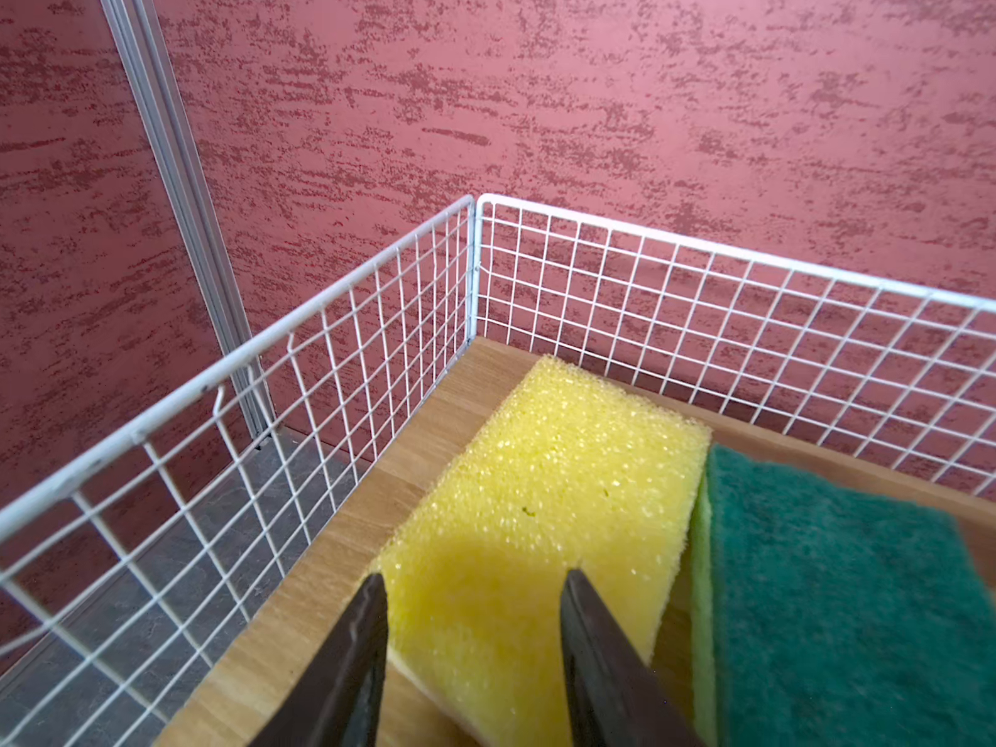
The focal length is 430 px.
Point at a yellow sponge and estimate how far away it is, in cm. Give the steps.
Pixel: (569, 486)
Opposite edges: (438, 702), (669, 411)
Apparent span = √((669 − 438)² + (702 − 411)²) = 372 px
True span ≈ 11.3 cm
Distance = focal length × true span ÷ apparent span = 430 × 11.3 ÷ 372 = 13.1 cm
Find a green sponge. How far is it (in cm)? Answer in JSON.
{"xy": [862, 648], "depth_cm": 10.0}
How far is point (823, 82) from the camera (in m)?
0.259
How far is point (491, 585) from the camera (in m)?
0.105
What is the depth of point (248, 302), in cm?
62.5
